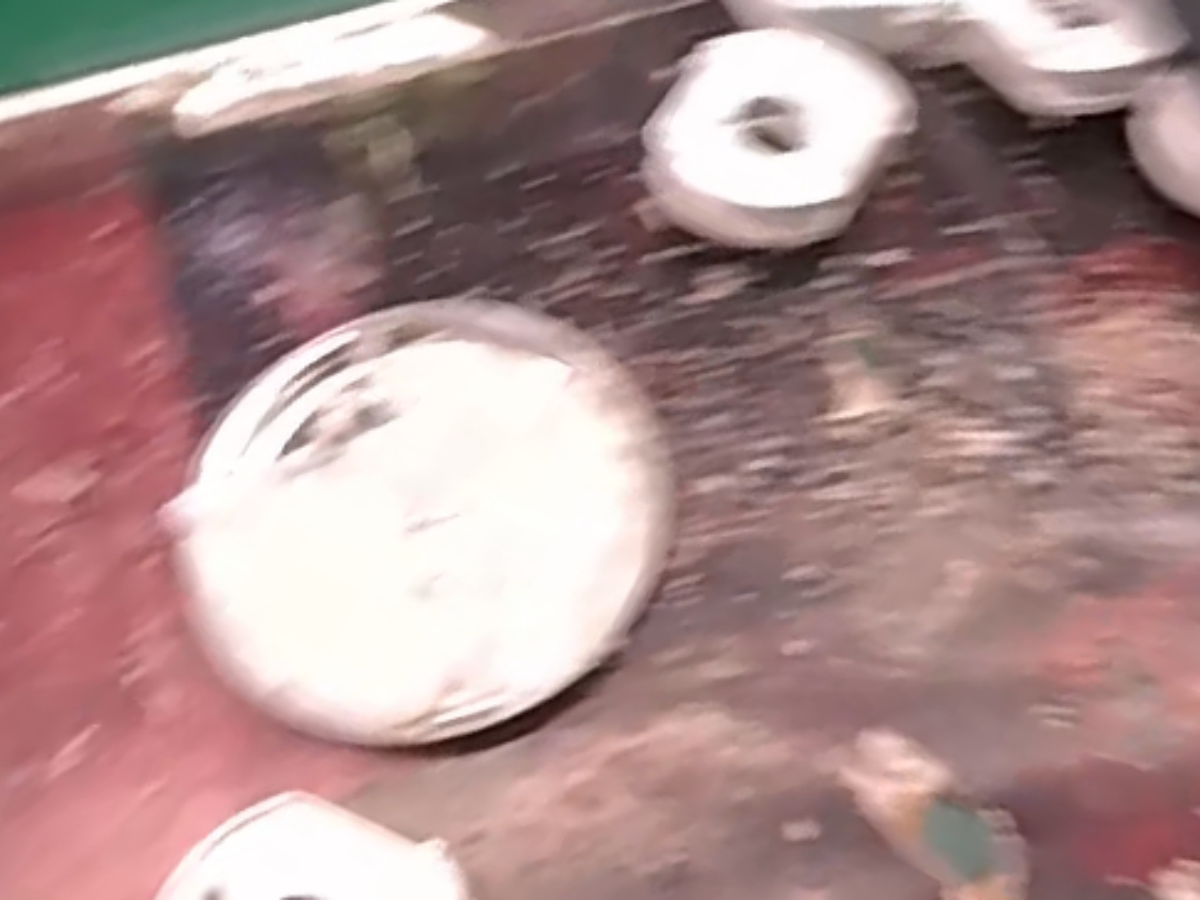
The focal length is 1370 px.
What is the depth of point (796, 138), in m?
0.41
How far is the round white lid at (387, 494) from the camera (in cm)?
38.3
